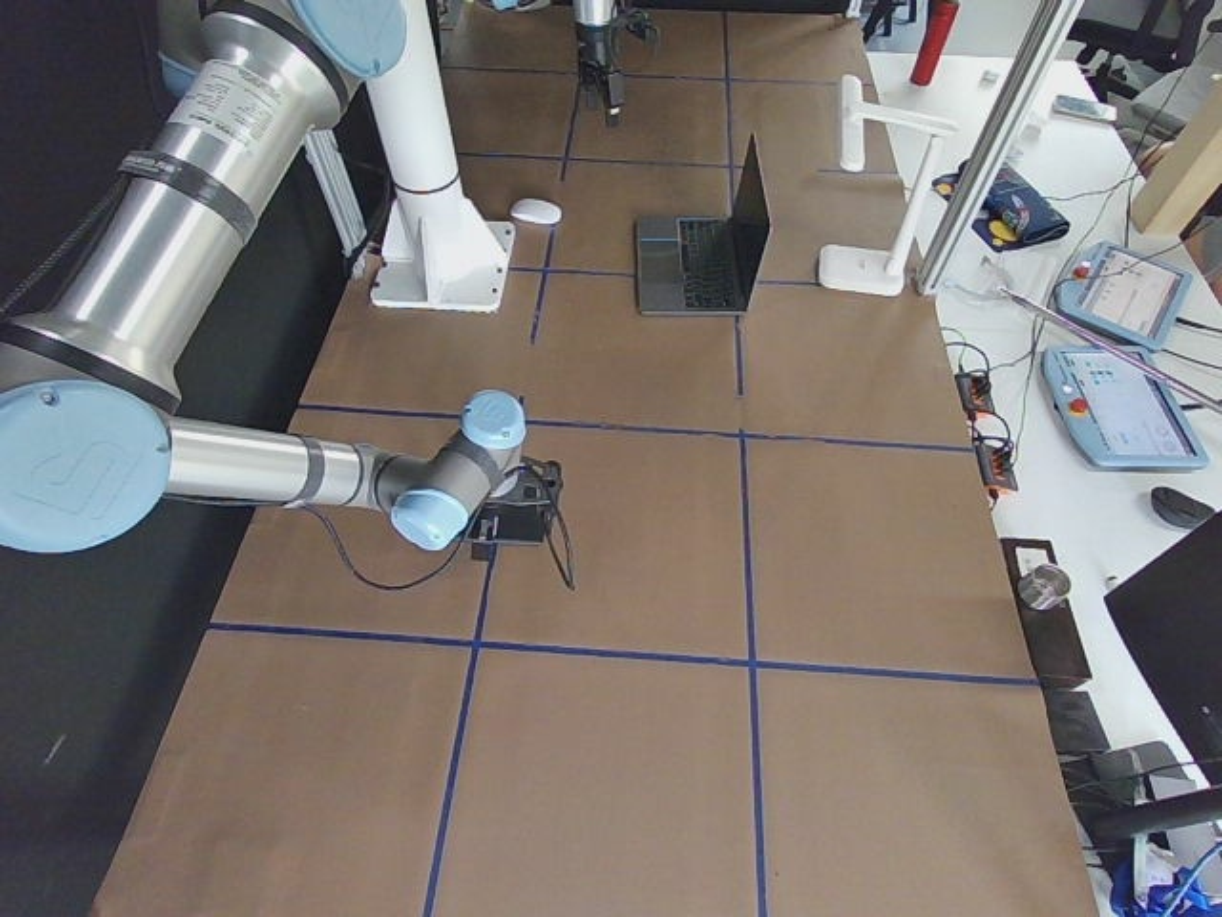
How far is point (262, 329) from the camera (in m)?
1.322
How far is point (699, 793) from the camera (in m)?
0.911
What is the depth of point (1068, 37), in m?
1.002
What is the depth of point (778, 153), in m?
1.725
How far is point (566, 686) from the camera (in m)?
0.986
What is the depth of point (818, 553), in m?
1.106
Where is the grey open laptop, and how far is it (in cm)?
(697, 266), 147.4 cm
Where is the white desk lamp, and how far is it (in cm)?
(850, 268), 145.4 cm
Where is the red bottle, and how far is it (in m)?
(938, 27), 2.005 m
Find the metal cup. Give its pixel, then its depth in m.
(1043, 587), 1.081 m
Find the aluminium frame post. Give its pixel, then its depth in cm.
(1049, 29), 101.7 cm
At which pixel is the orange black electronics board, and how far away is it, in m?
(993, 459), 1.290 m
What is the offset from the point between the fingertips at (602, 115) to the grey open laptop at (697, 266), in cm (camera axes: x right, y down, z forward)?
19.8, 26.7, 10.3
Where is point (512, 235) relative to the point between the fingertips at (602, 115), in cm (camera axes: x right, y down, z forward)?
-19.6, 18.6, 15.9
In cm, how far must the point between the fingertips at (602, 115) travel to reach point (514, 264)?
34.0
